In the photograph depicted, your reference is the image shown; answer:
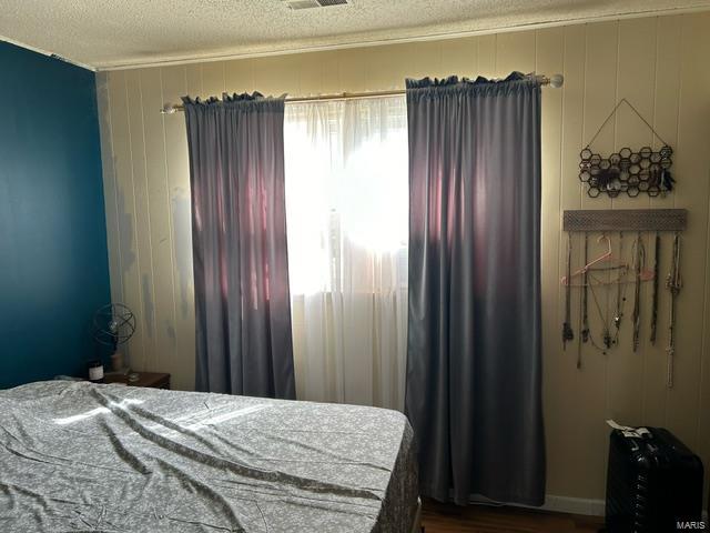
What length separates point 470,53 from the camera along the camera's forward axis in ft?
8.21

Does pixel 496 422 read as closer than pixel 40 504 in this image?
No

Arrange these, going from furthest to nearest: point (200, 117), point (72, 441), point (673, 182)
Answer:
point (200, 117) > point (673, 182) > point (72, 441)

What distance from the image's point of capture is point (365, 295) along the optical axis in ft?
8.84

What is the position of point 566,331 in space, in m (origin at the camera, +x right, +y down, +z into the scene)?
(1.13, 0.35, 2.49)

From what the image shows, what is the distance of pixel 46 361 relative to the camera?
2680mm

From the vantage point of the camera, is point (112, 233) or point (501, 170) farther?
point (112, 233)

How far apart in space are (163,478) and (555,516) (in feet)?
6.87

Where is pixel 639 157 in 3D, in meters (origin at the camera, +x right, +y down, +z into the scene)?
(1.42, -0.55, 2.34)

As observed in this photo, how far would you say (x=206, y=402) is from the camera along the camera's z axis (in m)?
2.18

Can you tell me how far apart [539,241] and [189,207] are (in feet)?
6.86

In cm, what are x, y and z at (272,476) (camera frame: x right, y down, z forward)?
(-27, 69, 154)

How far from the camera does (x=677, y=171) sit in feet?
7.60

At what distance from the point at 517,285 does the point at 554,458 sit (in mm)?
1001

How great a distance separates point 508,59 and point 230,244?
6.06ft

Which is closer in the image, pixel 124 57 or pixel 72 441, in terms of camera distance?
pixel 72 441

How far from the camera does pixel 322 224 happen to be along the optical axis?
2703 mm

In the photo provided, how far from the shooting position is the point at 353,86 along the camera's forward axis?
2660 mm

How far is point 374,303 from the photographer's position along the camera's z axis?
2.70 meters

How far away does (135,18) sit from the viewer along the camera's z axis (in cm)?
228

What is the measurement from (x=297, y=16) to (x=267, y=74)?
57 cm

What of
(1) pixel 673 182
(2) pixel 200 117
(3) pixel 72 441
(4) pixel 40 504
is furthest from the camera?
(2) pixel 200 117

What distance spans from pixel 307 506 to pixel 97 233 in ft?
8.01
